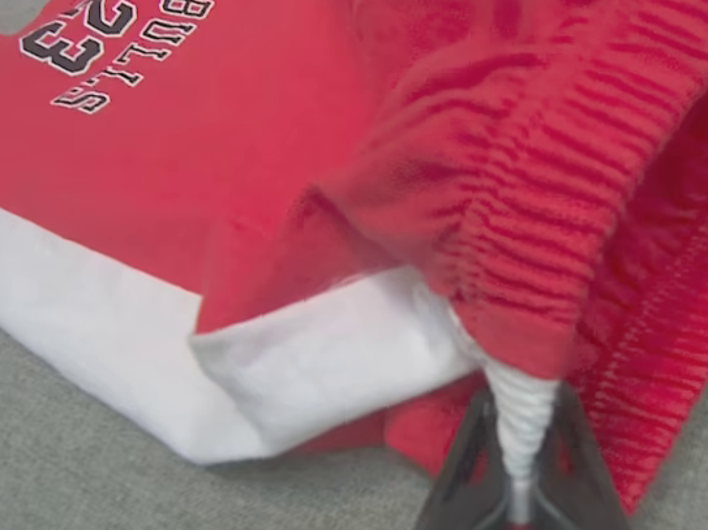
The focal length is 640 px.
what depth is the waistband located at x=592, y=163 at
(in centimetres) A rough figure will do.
8 centimetres
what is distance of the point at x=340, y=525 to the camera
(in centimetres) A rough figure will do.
11 centimetres
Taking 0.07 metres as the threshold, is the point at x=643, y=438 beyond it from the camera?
Yes
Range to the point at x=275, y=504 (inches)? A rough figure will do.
5 inches
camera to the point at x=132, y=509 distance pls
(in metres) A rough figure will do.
0.14 metres
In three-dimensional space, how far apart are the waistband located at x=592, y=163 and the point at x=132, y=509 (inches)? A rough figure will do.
4 inches
